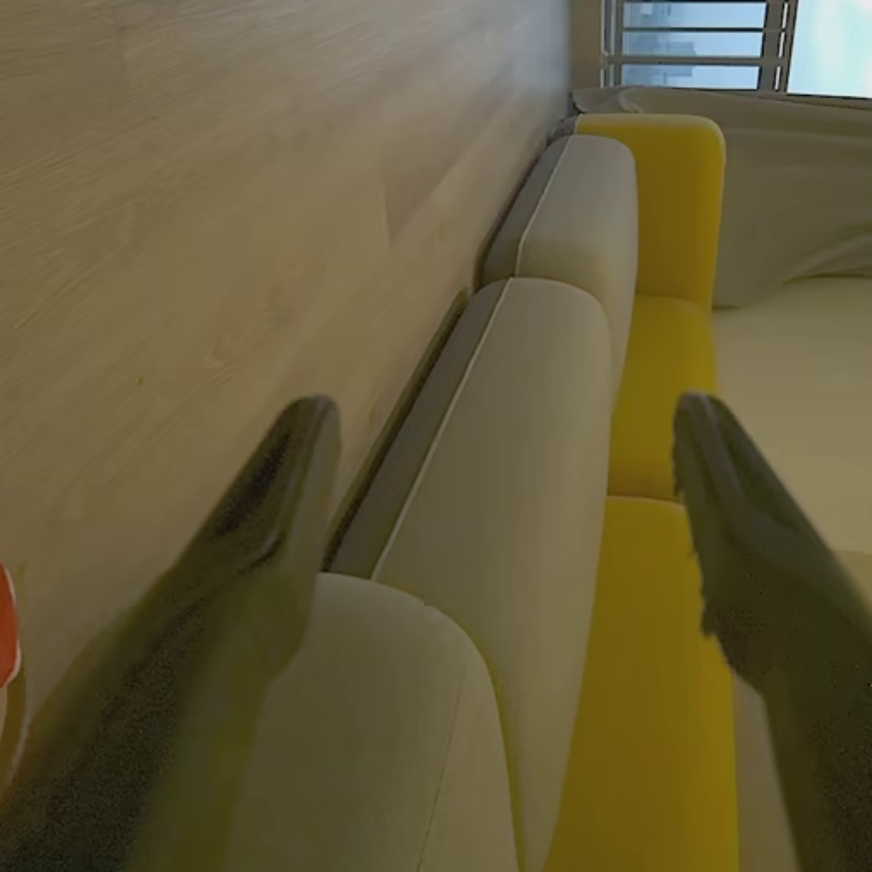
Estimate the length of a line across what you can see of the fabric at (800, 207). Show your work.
Actual size ≈ 79.9 cm
Edges: (796, 278), (808, 104)
Size in pixels = √((808 - 796)² + (278 - 104)²) = 174 px
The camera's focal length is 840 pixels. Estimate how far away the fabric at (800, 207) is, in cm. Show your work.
Depth = focal length · actual size / size in pixels = 840 · 79.9 / 174 = 385.7 cm
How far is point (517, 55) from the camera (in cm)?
254.9
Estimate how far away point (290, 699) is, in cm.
64.1
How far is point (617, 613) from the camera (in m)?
1.822
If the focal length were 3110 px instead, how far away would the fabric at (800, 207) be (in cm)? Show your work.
Depth = focal length · actual size / size in pixels = 3110 · 79.9 / 174 = 1428.1 cm
